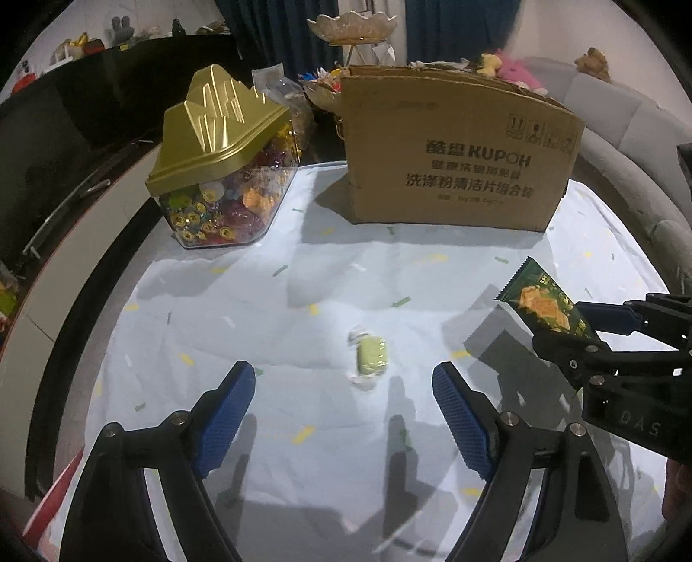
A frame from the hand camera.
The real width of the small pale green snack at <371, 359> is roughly 0.019 m.
